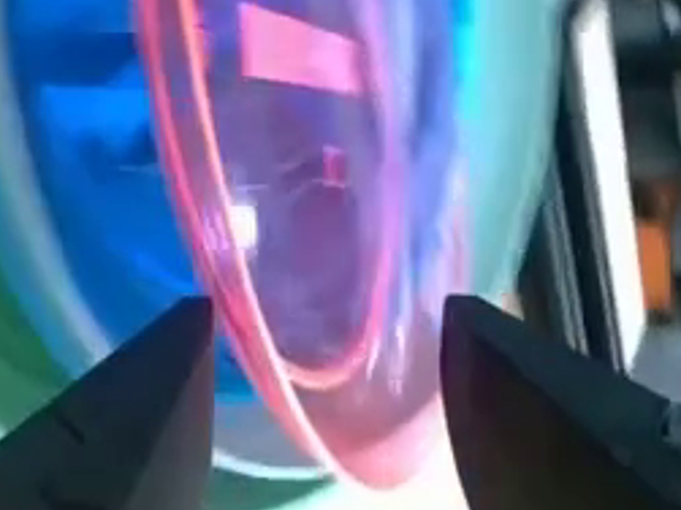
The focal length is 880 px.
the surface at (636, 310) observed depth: 23.7 in.
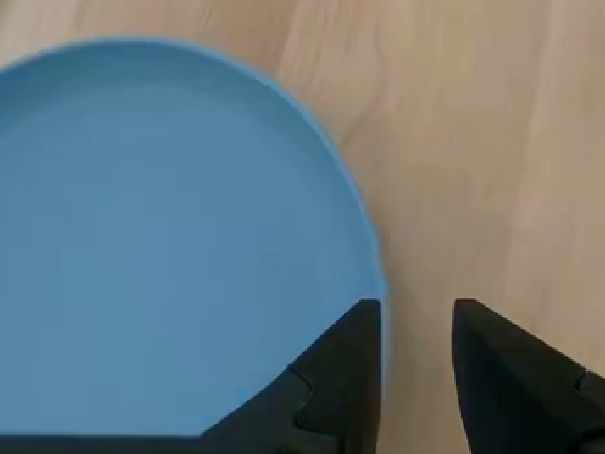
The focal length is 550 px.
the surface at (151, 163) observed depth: 8.0 in.
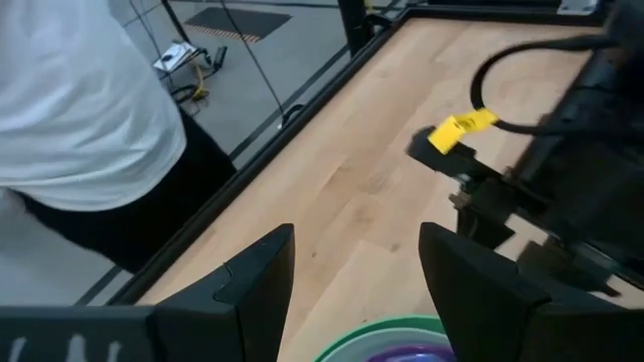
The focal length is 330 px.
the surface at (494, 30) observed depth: 24.5 in.
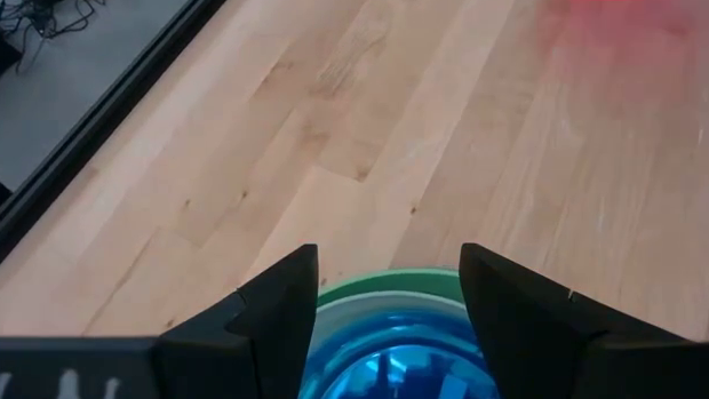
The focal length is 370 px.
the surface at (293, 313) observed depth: 3.1 in.
